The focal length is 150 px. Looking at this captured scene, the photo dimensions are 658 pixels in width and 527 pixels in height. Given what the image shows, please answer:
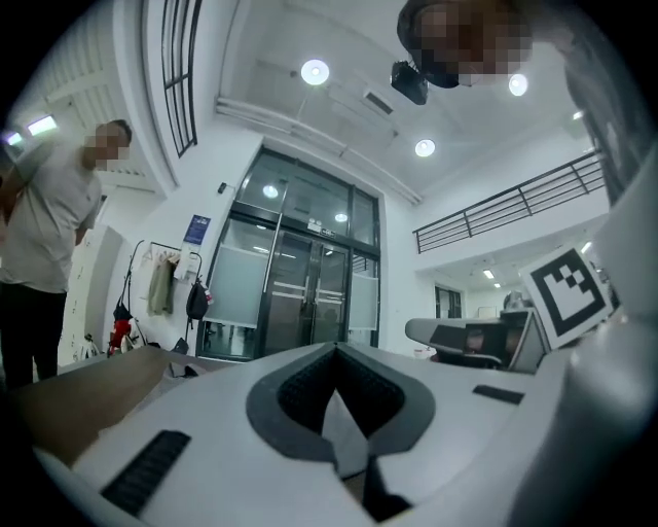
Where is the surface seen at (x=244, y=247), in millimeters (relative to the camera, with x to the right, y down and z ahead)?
(-1508, -323, 2454)

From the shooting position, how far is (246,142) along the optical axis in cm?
246.7

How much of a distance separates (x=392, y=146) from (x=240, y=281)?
4.632 metres

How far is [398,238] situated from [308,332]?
3.216 metres

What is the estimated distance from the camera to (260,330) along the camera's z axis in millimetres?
2231

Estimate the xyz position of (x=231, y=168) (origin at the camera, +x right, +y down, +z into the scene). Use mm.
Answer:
(-1809, -1773, 2248)

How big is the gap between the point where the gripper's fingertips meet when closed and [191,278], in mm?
2505

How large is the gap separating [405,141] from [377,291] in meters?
3.873

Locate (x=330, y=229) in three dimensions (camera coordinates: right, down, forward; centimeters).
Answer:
(-3.4, -83.3, 340.9)

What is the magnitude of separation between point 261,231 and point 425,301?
4.448 m

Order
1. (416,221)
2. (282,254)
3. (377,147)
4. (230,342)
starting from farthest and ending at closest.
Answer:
(416,221) → (377,147) → (282,254) → (230,342)

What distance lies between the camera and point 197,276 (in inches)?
62.26

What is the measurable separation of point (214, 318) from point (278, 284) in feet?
3.839

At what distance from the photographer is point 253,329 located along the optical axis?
7.458 feet

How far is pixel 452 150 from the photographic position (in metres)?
2.893

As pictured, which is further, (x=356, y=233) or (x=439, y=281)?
(x=439, y=281)

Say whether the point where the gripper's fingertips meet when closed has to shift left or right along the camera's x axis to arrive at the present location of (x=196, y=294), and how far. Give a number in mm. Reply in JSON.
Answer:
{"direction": "left", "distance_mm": 1587}

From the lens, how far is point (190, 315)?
4.510 feet

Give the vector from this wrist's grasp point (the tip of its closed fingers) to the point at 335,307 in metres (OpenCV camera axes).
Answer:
(0.063, 0.755, 2.894)

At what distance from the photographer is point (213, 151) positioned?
2098 millimetres

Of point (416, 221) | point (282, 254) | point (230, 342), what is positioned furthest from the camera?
point (416, 221)

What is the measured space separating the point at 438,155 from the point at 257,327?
572.7 centimetres

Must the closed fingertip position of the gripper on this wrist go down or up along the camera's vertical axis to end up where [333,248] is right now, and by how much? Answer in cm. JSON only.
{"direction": "up", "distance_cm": 42.8}

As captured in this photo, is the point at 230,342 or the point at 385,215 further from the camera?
the point at 385,215

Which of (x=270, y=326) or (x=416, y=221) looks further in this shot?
(x=416, y=221)

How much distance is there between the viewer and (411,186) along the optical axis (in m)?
4.367

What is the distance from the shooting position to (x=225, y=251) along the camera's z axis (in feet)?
7.505
